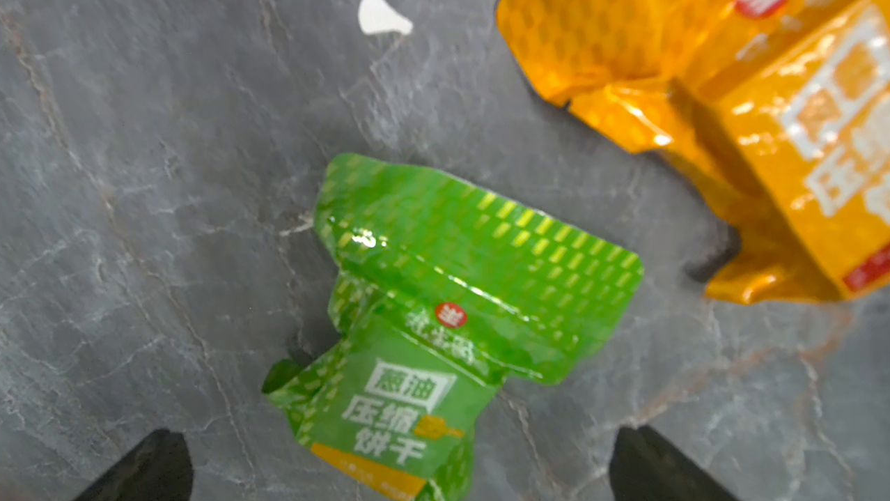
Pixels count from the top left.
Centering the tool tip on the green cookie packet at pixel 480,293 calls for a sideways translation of 1.6cm right.
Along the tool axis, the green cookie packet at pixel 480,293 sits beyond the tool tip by 1.2cm.
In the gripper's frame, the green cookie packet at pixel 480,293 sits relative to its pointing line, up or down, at 2.7cm up.
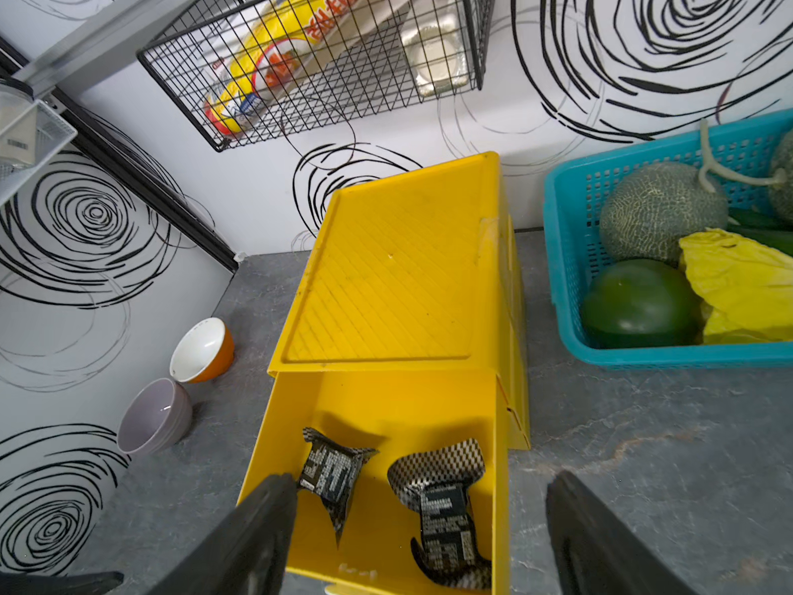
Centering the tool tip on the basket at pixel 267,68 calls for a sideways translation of 12.0cm left.
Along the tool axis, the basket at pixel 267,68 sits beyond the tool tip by 24.0cm.
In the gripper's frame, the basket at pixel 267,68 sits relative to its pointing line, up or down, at 11.9cm up.
